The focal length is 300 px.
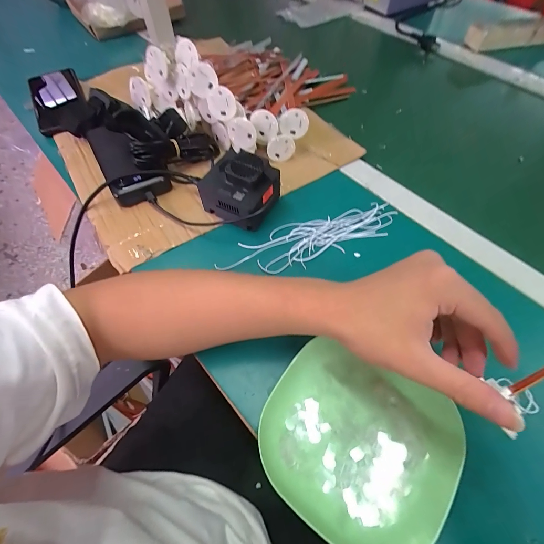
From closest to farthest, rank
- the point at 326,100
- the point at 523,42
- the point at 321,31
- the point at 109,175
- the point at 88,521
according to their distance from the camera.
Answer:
the point at 88,521
the point at 109,175
the point at 326,100
the point at 523,42
the point at 321,31

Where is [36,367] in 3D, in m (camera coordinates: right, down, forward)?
(-0.161, 0.065, 0.202)

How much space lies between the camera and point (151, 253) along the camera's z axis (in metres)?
0.349

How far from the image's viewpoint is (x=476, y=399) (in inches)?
6.55

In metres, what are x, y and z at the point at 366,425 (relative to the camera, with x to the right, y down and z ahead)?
(0.081, 0.132, 0.253)

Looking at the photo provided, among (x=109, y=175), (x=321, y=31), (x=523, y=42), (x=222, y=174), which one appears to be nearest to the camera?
(x=222, y=174)

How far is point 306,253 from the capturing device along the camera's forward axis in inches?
13.69

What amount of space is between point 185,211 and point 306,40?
66.8cm

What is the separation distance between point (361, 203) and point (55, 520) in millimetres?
436

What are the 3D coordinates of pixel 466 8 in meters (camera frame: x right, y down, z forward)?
(0.541, -0.732, 0.821)

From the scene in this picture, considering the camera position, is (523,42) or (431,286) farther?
(523,42)

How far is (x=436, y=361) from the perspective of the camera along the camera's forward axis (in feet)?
0.576

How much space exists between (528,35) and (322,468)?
0.899 meters

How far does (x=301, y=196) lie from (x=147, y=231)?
203mm

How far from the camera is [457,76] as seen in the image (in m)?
0.634

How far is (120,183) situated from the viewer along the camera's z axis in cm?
36.9

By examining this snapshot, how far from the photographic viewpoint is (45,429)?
0.237 metres

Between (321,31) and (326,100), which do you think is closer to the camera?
(326,100)

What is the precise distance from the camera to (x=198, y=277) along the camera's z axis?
254 millimetres

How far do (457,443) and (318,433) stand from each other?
0.105 metres

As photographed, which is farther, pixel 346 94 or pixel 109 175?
pixel 346 94

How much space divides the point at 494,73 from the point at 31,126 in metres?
0.890

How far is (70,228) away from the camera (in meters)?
1.320
